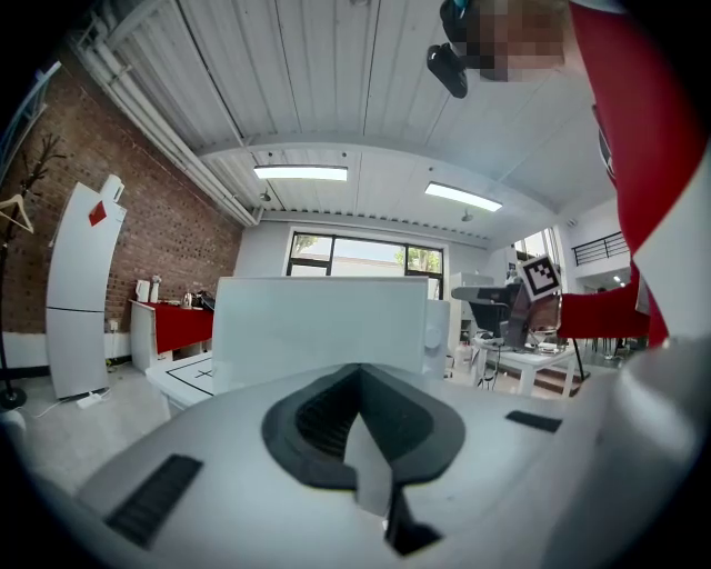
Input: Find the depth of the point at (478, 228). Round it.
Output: 310 centimetres
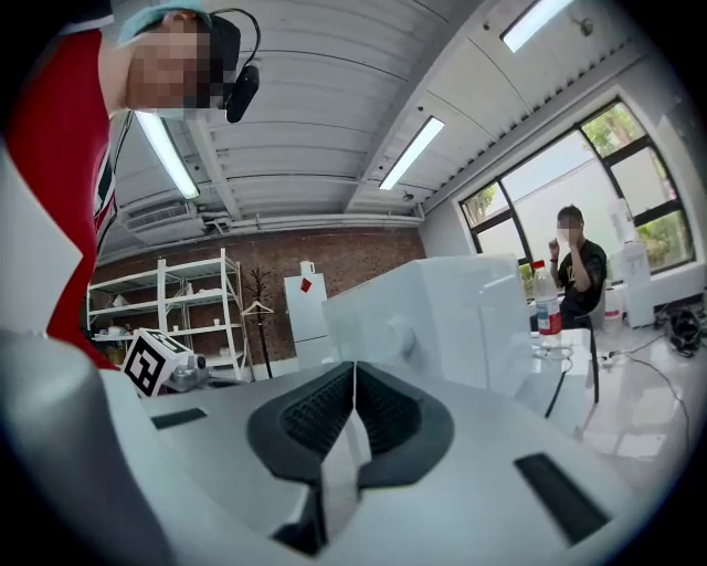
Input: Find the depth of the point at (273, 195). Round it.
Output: 227 centimetres
